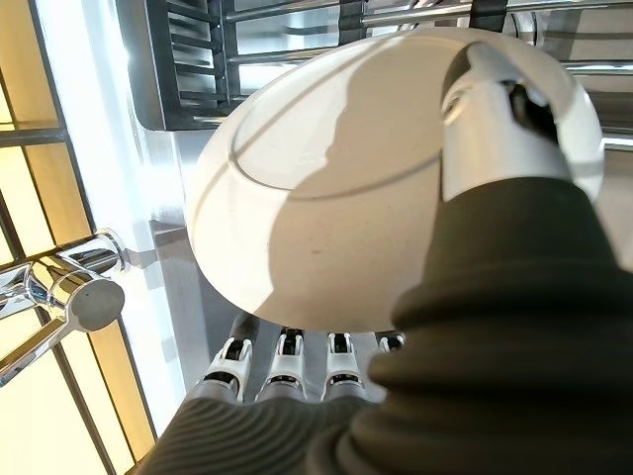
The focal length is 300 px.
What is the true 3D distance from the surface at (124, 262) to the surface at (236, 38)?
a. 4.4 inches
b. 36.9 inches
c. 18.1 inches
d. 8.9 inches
d
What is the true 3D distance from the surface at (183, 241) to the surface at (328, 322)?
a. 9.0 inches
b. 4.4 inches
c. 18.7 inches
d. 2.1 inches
a
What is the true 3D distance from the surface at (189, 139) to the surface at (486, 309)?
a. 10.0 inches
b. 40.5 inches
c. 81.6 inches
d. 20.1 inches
a
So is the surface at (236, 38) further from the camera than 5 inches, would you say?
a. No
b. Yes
b
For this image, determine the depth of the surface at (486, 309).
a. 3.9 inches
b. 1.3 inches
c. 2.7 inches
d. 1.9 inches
d
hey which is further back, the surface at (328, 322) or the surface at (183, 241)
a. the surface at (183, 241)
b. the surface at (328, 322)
a
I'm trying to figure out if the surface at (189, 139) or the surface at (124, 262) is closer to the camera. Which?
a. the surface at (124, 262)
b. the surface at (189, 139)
b
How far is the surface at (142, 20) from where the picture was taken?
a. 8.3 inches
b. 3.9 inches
a
